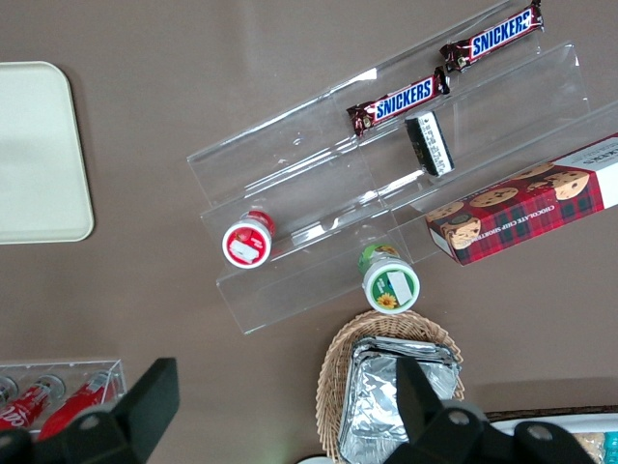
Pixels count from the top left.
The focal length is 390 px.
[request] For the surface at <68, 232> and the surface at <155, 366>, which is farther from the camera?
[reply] surface at <68, 232>
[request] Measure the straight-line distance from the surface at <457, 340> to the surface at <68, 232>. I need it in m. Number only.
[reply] 0.628
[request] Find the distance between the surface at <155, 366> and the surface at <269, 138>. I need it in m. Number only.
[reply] 0.449
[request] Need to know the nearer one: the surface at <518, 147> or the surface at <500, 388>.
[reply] surface at <518, 147>
